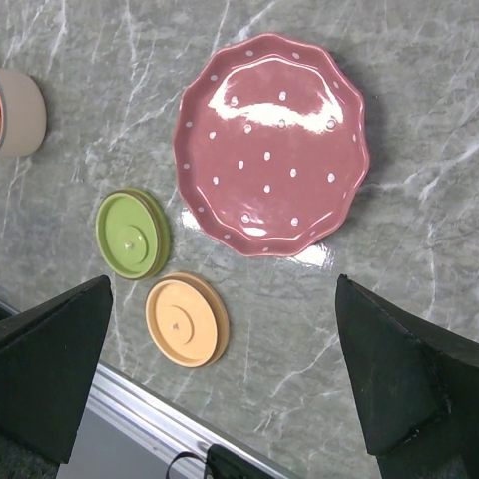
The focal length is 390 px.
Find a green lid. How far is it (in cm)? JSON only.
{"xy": [133, 234], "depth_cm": 46.9}
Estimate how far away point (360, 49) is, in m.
0.313
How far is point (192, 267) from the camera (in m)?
0.446
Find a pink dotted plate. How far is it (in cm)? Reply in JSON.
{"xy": [272, 155], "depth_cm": 35.9}
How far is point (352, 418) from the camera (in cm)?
37.5
